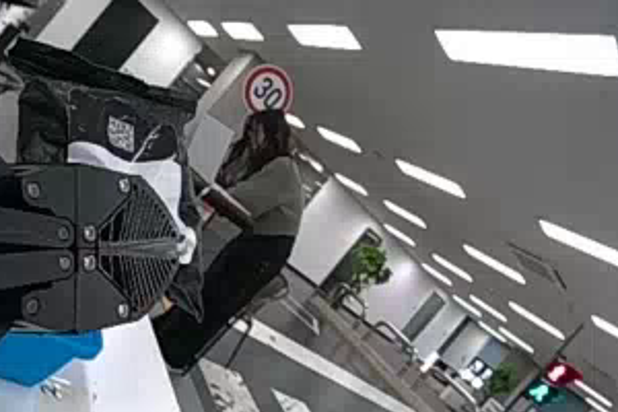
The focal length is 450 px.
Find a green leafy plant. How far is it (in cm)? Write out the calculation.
Location: (373, 272)
Opposite edges: (370, 246), (370, 285)
Size in the image = 285 − 246 = 39 px
Actual size ≈ 61.6 cm
Distance = focal length × actual size ÷ size in the image = 450 × 61.6 ÷ 39 = 710.8 cm
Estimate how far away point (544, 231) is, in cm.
437.5
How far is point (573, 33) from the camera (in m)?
2.194
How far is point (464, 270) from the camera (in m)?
7.137
